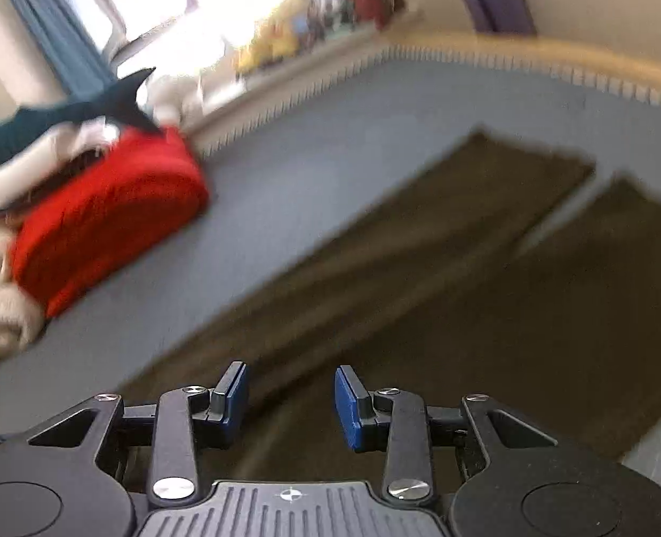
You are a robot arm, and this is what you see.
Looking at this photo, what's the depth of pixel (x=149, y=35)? 172.7 cm from the camera.
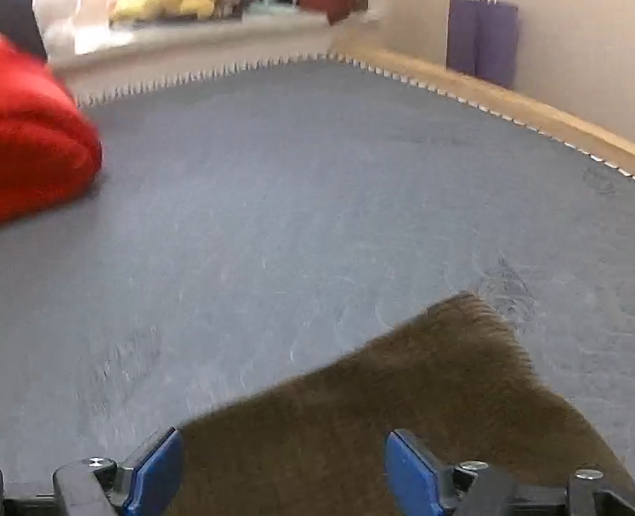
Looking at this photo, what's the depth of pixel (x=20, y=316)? 45.7 cm from the camera.
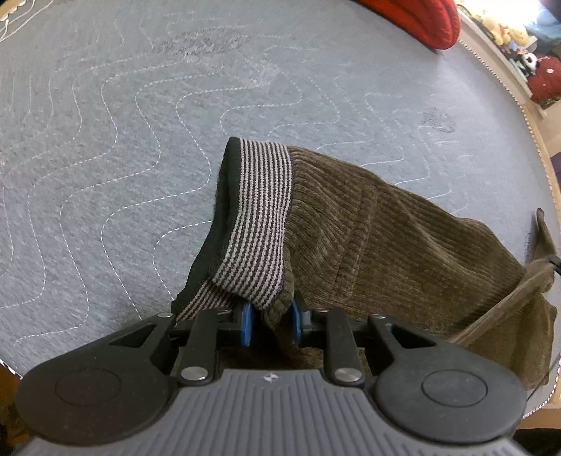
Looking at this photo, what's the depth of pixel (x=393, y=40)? 46.2 cm from the camera.
